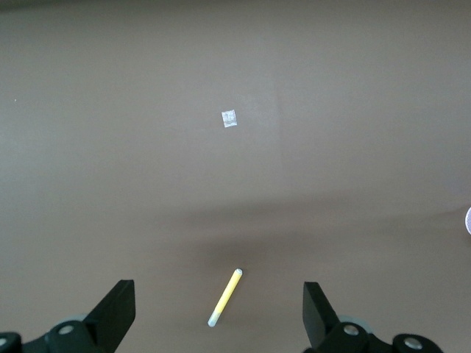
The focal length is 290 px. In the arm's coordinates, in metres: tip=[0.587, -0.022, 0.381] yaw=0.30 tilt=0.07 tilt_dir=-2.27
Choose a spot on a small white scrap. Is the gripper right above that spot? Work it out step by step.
Small white scrap: pixel (229, 120)
Where the gripper would land: (244, 186)
Error right in the picture ≈ -0.025 m
Error up in the picture ≈ 0.125 m
Picture right, in the arm's axes = (cos(yaw), sin(yaw)) = (cos(0.30), sin(0.30)) = (0.955, 0.296)
Picture up, in the arm's axes = (-sin(yaw), cos(yaw)) = (-0.296, 0.955)
Move = error right × picture right + error up × picture up = -0.025 × (0.955, 0.296) + 0.125 × (-0.296, 0.955) = (-0.061, 0.112) m
Goal = tip + move = (0.587, -0.022) + (-0.061, 0.112) = (0.526, 0.090) m
Length of the move = √((-0.061)² + 0.112²) = 0.128 m
Lined up (within 0.02 m)? 0.128 ≥ 0.02, so no
